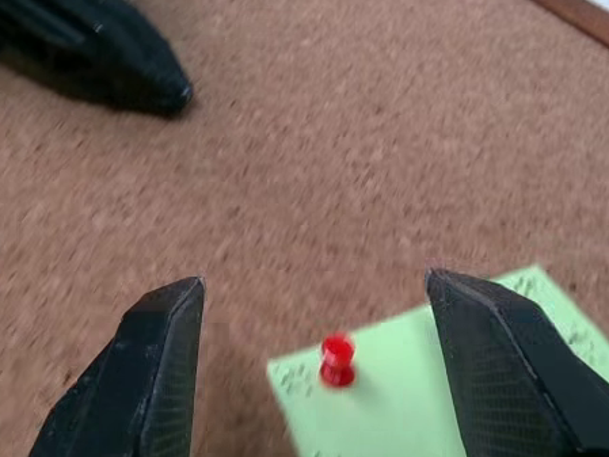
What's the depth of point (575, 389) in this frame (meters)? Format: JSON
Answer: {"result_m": 0.068}
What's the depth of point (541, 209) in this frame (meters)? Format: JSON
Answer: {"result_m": 0.153}
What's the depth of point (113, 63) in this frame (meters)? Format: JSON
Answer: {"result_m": 0.153}
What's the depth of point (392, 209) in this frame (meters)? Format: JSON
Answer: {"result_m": 0.149}
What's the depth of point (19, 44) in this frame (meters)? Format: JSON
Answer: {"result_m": 0.160}
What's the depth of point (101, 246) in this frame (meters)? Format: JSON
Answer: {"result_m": 0.133}
